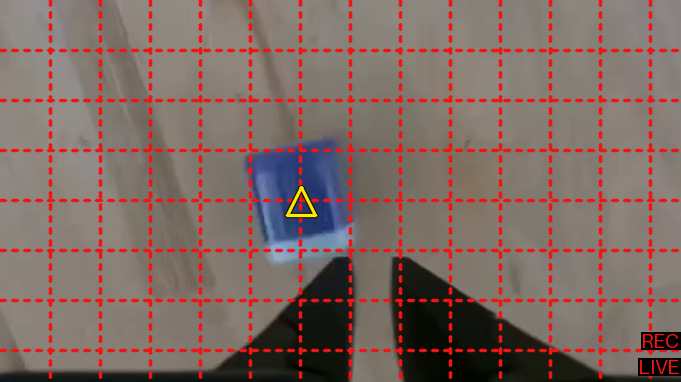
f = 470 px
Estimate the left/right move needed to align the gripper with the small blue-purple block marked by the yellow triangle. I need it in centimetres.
Around 1.7 cm left.
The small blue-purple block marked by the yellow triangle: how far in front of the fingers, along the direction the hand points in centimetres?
About 3.0 cm, forward only.
